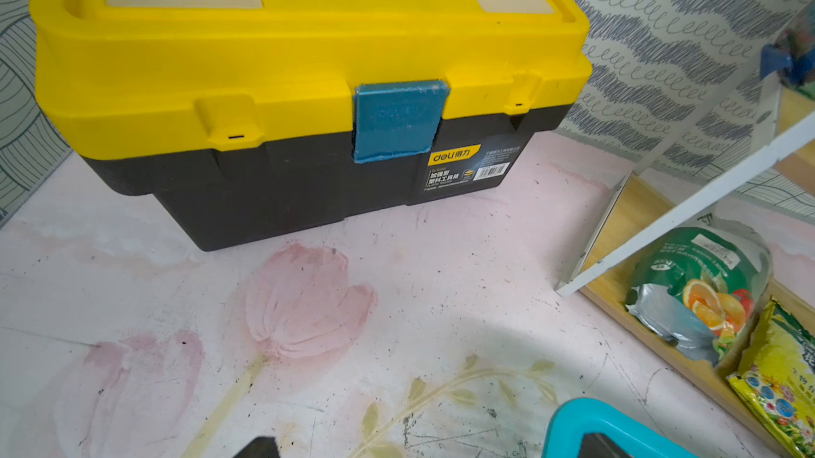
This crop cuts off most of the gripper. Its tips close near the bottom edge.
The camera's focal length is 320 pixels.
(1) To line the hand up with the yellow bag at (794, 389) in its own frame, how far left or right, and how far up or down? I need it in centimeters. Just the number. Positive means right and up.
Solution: +34.4, -14.0
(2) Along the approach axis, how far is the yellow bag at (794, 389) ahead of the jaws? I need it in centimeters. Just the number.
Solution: 15.9
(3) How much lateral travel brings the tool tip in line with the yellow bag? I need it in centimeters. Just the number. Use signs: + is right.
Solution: +34.4
